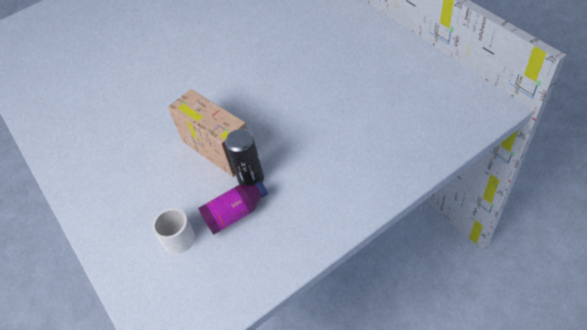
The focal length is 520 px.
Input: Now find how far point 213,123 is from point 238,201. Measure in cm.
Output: 16cm
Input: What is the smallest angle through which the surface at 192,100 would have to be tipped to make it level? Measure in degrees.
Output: 0°
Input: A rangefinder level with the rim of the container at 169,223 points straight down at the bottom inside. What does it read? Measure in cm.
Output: 6cm
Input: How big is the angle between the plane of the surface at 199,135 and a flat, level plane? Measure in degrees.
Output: 89°
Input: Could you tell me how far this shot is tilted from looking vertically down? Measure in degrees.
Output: 37°
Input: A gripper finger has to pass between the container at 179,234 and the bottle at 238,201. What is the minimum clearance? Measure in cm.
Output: 3cm
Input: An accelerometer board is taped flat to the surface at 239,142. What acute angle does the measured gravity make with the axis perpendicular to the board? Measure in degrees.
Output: 1°
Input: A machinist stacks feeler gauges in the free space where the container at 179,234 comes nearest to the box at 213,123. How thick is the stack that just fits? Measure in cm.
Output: 13cm
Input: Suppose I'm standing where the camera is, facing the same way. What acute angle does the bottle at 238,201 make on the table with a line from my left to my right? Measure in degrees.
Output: 32°
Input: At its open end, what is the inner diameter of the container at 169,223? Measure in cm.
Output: 5cm
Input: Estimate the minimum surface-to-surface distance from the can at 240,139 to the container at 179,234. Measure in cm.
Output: 13cm
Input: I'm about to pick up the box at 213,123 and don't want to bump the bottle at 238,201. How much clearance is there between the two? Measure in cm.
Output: 5cm
